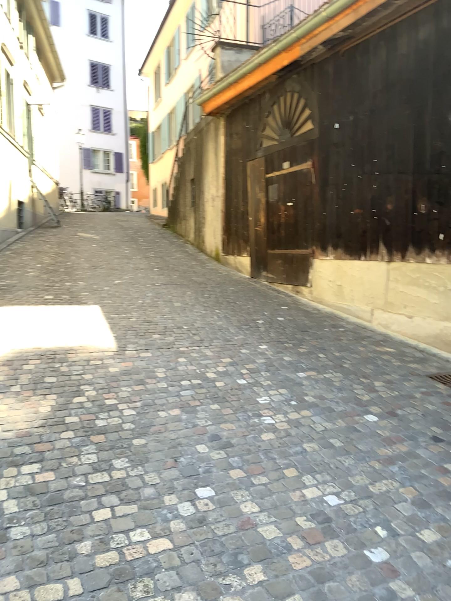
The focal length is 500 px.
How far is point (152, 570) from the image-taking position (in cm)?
208

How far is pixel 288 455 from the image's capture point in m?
3.06

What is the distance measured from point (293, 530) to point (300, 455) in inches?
28.3

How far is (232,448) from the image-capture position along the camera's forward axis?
310 centimetres

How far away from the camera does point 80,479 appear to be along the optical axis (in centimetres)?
269

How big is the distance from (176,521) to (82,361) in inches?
90.1

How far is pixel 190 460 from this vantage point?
2934 mm

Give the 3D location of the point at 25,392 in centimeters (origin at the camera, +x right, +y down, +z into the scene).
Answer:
(-148, 69, 369)

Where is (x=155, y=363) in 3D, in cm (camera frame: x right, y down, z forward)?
(-64, 58, 446)

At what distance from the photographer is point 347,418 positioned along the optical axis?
363 cm

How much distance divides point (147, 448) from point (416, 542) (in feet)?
5.07

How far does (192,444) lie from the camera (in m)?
3.13

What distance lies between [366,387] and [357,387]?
8cm

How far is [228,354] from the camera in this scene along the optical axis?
485 cm

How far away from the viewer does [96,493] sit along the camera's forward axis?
258 cm

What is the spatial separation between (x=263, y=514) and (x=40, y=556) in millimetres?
1038

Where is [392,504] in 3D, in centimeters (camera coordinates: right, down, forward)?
(87, 108, 263)
